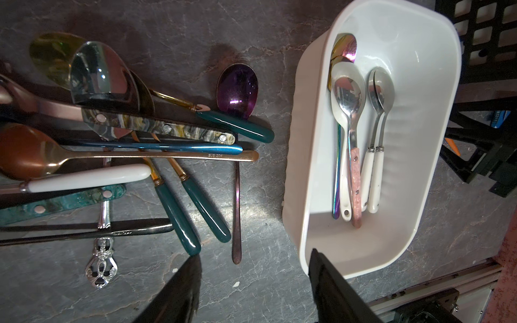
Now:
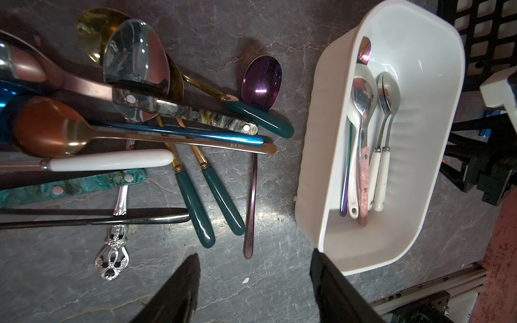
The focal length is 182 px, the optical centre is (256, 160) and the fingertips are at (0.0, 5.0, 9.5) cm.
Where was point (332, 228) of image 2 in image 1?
[325, 231]
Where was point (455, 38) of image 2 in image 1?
[447, 28]
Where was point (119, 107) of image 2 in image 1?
[92, 126]
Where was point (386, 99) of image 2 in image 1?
[378, 97]
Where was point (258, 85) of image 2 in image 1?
[232, 94]
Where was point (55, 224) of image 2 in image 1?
[43, 239]
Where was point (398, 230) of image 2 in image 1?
[393, 230]
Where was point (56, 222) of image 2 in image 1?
[44, 237]
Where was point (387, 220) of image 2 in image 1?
[382, 222]
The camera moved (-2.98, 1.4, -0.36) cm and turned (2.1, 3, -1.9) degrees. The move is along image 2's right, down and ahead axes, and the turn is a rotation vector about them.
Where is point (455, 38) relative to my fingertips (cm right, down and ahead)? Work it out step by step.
Same point in image 1: (447, 28)
Lens distortion: small
Without the rotation = (447, 28) rotated by (-2.1, -3, 1.9) degrees = (428, 50)
Shift in x = 428 - 455 = -27 px
Pixels from centre = 428 - 256 = 172 px
Depth = (focal length · move right - pixels from centre · move ahead) / shift = (182 · (-2.98) - 172 · (-0.36)) / (-27) = (-542.36 - (-61.92)) / (-27) = -480.44 / (-27) = 17.8 cm
Right of the camera ≈ 19.6 cm
Down from the camera ≈ -11.2 cm
From the fingertips = (right, down, depth) - fingertips = (19.6, -11.2, 17.8) - (0.0, 5.0, 9.5) = (19.6, -16.2, 8.3) cm
Between the fingers? no
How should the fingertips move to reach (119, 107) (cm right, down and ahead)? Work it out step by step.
Same point in image 1: (92, 126)
Lens distortion: small
Without the rotation = (92, 126) rotated by (-2.1, -3, 1.9) degrees = (76, 126)
Shift in x = 76 - 119 = -43 px
Pixels from centre = 76 - 256 = -180 px
Depth = (focal length · move right - pixels from centre · move ahead) / shift = (182 · (-2.98) - (-180) · (-0.36)) / (-43) = (-542.36 - 64.8) / (-43) = -607.16 / (-43) = 14.1 cm
Right of the camera ≈ -10.7 cm
Down from the camera ≈ -3.8 cm
From the fingertips = (right, down, depth) - fingertips = (-10.7, -3.8, 14.1) - (0.0, 5.0, 9.5) = (-10.7, -8.8, 4.6) cm
Between the fingers? no
